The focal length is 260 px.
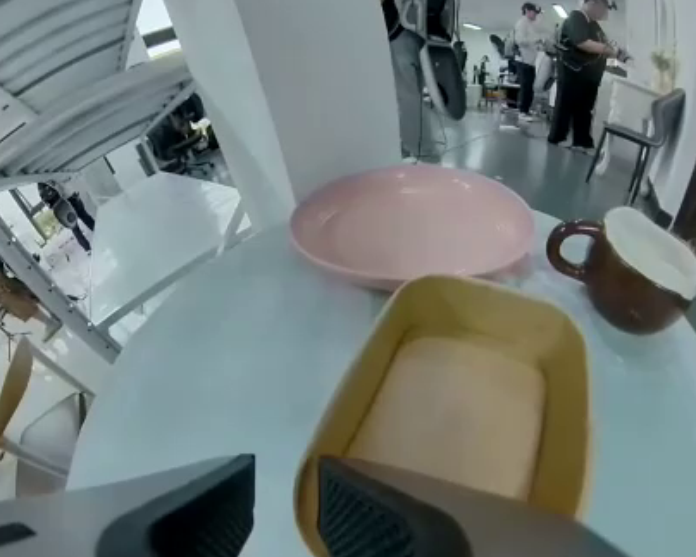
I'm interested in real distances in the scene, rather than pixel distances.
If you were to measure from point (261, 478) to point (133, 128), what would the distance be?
4.612 ft

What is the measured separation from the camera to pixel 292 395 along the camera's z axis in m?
0.17

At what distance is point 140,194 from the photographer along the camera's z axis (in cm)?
124.8

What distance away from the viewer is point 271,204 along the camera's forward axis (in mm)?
435

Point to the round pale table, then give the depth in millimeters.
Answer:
(192, 381), 182 millimeters

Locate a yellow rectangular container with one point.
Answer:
(460, 407)

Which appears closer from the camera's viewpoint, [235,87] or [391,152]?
[235,87]

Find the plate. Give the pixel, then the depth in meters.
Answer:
(412, 223), 0.324 meters

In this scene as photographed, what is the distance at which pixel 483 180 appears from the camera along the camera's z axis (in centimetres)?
31.2

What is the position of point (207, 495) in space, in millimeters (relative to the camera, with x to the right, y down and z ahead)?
(-38, 63, 51)

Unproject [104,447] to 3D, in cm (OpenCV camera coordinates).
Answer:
(-20.3, 14.0, 12.8)

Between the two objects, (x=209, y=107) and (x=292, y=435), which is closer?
(x=292, y=435)

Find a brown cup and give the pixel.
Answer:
[633,275]

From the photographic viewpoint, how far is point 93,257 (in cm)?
67.0

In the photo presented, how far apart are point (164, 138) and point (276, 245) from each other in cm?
339.9

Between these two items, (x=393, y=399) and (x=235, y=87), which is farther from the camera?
(x=235, y=87)

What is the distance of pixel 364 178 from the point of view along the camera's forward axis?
37.5 centimetres

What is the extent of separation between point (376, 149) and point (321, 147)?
0.12m

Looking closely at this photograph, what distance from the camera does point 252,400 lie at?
17.0 centimetres

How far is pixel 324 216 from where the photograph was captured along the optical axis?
33.5cm

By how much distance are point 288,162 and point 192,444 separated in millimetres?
347
